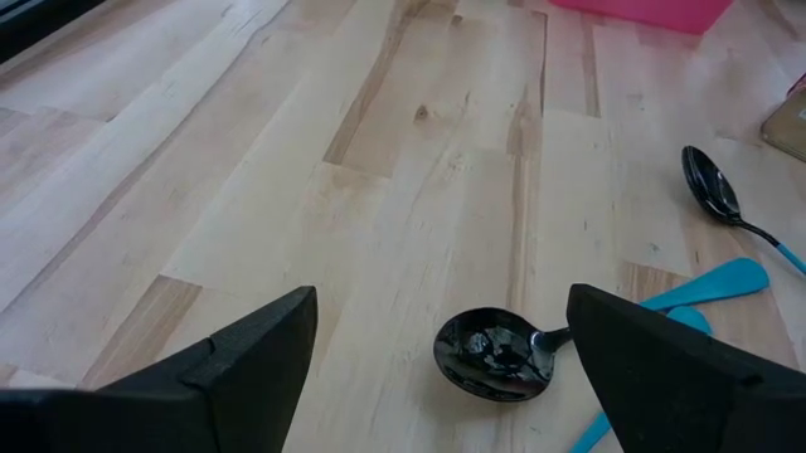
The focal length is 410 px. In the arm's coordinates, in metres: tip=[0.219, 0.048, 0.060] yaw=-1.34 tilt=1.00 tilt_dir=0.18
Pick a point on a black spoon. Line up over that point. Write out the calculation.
Black spoon: pixel (491, 359)
Spot straight below the gripper: (414, 386)
Gap right in the image ~ 0.027 m
Gap up in the image ~ 0.004 m
Image right, in the arm's axes = (cos(yaw), sin(yaw)) = (cos(-1.34), sin(-1.34)) = (0.229, -0.973)
Image up, in the arm's axes = (-sin(yaw), cos(yaw)) = (0.973, 0.229)
Move = gap right * image right + gap up * image up = 0.027 * (0.229, -0.973) + 0.004 * (0.973, 0.229) = (0.010, -0.025) m
New position = tip + move = (0.219, 0.048) + (0.010, -0.025) = (0.229, 0.023) m
Distance to move = sqrt(0.010**2 + (-0.025)**2) = 0.027 m
Lined up before the move (within 0.02 m)? 0.027 >= 0.02, so no
